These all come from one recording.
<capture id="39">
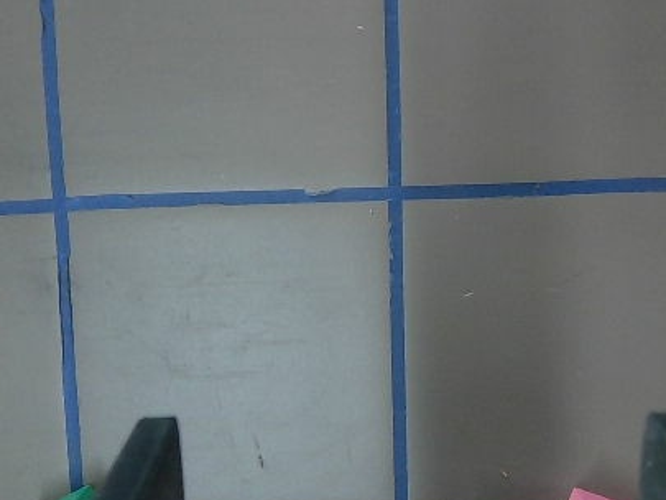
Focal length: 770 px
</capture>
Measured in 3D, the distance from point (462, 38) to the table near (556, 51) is 6.5 cm.
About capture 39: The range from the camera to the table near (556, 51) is 52.4 cm.
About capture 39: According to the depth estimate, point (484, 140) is 53.2 cm from the camera.
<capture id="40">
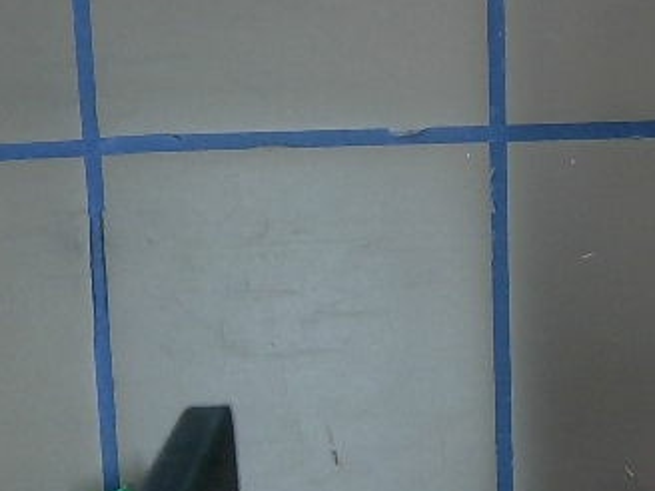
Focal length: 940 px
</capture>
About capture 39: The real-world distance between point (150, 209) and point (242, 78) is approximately 11.3 cm.
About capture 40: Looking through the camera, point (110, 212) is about 56.9 cm away.
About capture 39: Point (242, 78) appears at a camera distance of 53.5 cm.
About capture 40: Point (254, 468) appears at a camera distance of 58.0 cm.
